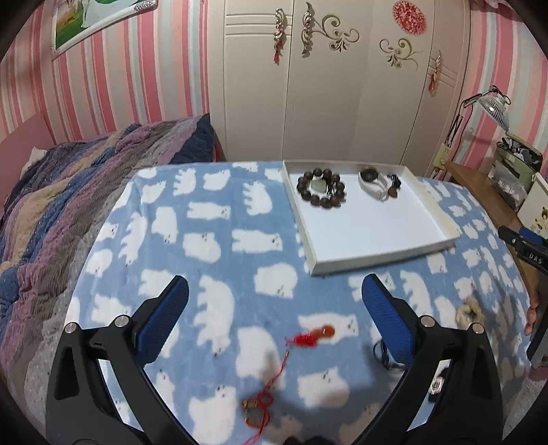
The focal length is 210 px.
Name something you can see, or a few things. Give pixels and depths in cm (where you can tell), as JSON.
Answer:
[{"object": "striped quilt", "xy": [68, 204]}, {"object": "red knotted cord charm", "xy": [310, 337]}, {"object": "dark wooden bead bracelet", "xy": [321, 188]}, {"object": "shallow white tray", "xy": [383, 256], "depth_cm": 27.0}, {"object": "flower", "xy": [469, 310]}, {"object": "dark stone", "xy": [393, 192], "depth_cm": 41.2}]

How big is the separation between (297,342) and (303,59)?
1.075 metres

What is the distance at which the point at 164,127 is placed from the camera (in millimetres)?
1159

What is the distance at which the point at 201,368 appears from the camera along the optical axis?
180mm

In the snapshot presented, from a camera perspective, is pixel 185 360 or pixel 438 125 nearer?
pixel 185 360

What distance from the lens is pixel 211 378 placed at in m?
0.174

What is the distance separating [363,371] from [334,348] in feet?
0.161

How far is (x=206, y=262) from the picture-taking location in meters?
0.278

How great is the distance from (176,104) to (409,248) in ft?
5.893

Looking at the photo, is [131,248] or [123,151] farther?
[123,151]

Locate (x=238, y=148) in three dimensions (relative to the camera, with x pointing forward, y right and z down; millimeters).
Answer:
(1135, -199, -394)

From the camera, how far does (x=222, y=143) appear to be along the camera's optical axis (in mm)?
1107

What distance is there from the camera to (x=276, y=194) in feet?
1.270

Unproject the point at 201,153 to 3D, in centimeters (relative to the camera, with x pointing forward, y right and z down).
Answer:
(91.5, -33.8, -30.3)

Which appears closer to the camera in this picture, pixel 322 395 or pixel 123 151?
pixel 322 395

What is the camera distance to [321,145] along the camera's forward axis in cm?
114.6

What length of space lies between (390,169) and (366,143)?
31.24 inches

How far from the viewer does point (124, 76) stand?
1.117 m
